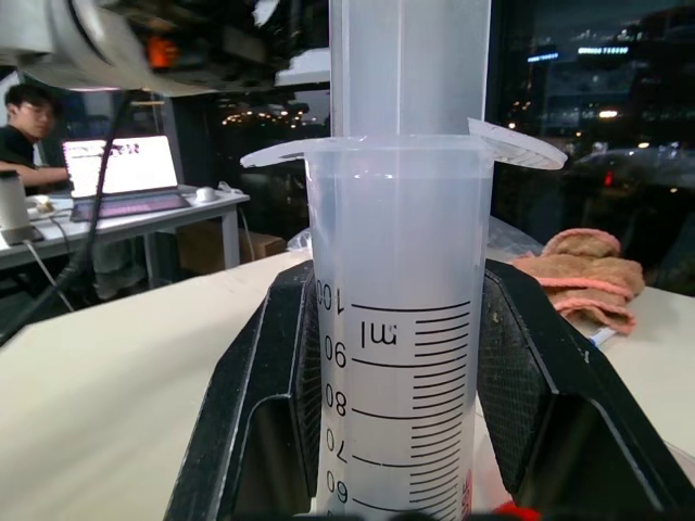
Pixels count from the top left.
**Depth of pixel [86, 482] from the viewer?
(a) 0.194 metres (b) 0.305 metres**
(b) 0.305 metres

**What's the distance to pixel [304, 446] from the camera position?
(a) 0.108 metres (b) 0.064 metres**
(b) 0.064 metres

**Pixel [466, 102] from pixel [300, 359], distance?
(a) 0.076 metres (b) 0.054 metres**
(b) 0.054 metres

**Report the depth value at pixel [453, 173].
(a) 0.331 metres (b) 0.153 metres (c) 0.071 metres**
(c) 0.071 metres

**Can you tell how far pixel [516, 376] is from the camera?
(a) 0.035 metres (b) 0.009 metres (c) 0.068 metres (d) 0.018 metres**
(c) 0.068 metres

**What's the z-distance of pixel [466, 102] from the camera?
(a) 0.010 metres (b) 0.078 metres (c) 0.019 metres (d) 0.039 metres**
(b) 0.078 metres

